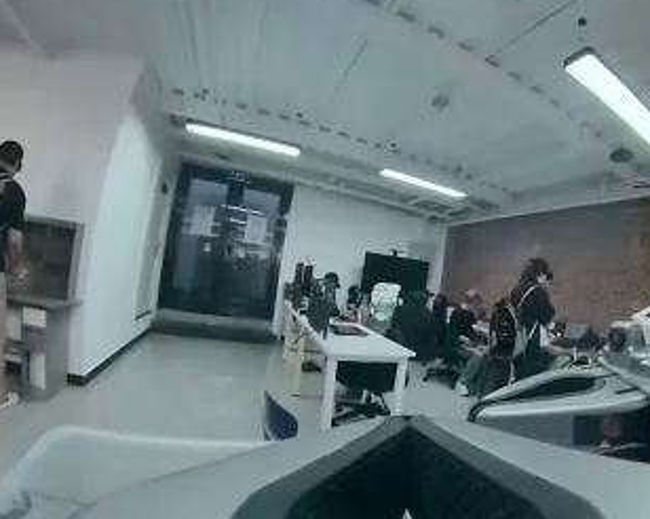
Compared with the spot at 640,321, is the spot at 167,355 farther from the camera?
yes
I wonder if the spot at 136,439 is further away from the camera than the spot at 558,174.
no
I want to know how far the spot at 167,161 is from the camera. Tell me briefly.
About 4.32 m from the camera.
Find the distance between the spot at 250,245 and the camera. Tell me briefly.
Maybe 5.29 m.
